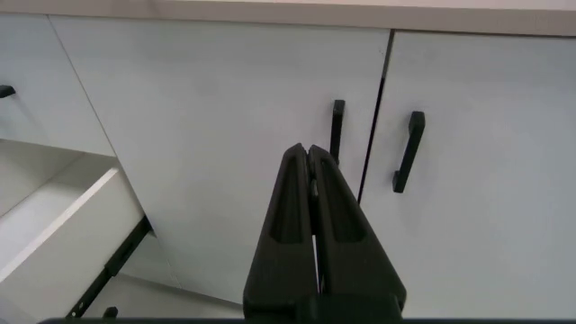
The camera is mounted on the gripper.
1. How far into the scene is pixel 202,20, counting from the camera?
The depth is 29.0 cm.
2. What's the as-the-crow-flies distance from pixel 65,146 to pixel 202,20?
My estimate is 38.6 cm.
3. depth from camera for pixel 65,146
It's roughly 50.5 cm from the lens.
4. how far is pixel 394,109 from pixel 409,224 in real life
Approximately 19.2 cm.
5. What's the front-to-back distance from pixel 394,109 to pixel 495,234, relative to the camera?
About 7.7 cm.
